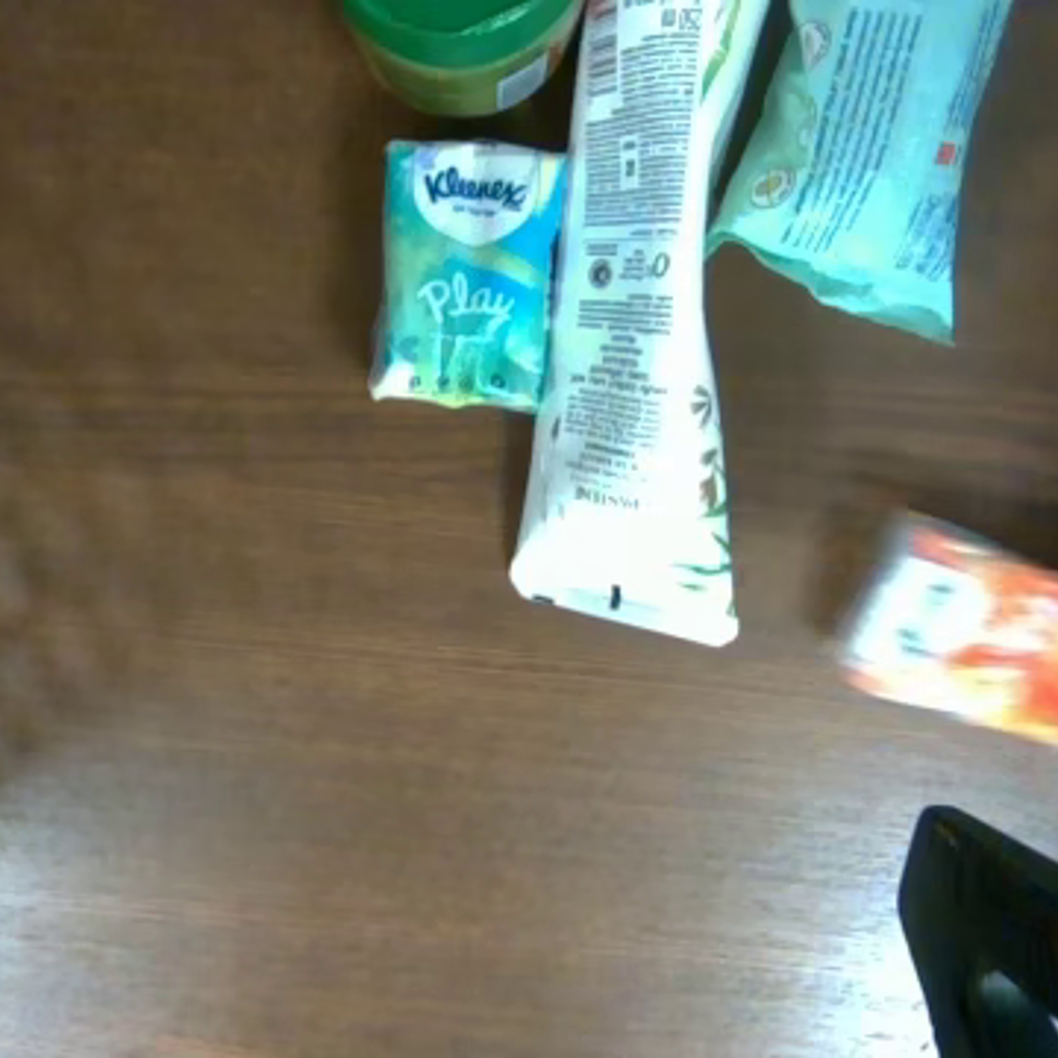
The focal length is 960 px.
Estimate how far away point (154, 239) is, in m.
0.308
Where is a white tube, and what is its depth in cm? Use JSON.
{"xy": [624, 542], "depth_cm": 27.8}
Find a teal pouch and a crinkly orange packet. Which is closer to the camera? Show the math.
Teal pouch: at (839, 207), depth ≈ 26.0 cm
Crinkly orange packet: at (997, 642), depth ≈ 28.7 cm
Compare the depths: 26.0 < 28.7
Closer: teal pouch
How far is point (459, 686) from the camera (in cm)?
32.9
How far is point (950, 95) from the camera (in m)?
0.253
